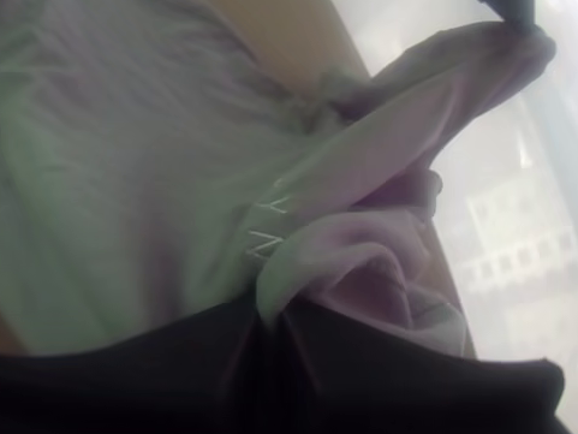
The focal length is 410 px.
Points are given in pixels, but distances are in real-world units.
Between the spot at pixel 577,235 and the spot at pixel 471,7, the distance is 18.6 in.
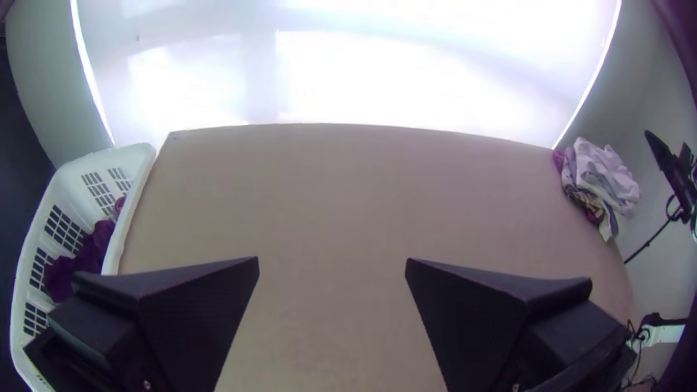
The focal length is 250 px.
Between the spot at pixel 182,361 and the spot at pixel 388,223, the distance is 12.9 in.
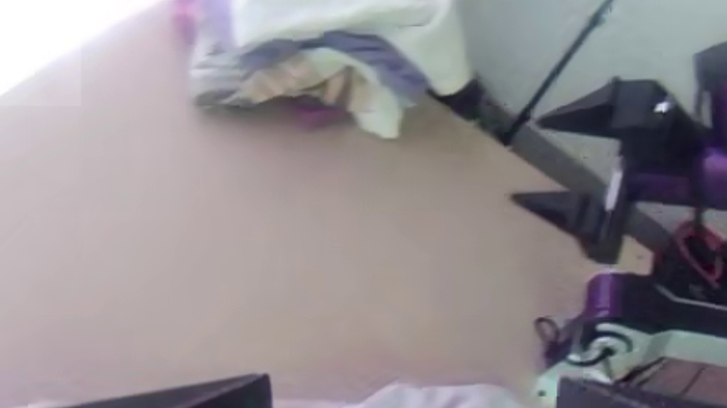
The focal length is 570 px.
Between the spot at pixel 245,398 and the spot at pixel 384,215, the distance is 20.3 in.
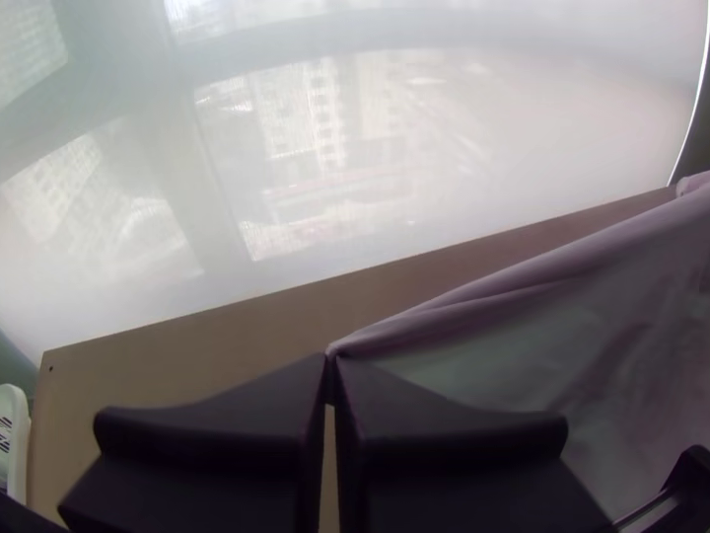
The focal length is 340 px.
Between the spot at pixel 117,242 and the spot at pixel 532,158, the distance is 28.2 in.
